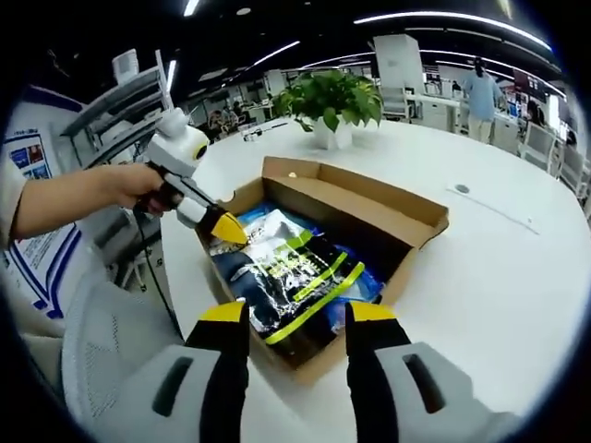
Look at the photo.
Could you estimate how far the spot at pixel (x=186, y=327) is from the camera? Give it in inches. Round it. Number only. 9
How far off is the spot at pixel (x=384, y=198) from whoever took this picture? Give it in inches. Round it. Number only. 13
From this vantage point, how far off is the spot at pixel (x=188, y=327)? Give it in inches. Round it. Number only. 9
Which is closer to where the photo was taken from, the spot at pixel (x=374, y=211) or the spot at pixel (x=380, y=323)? spot at pixel (x=380, y=323)
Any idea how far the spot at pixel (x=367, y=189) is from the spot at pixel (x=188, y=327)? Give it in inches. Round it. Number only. 15
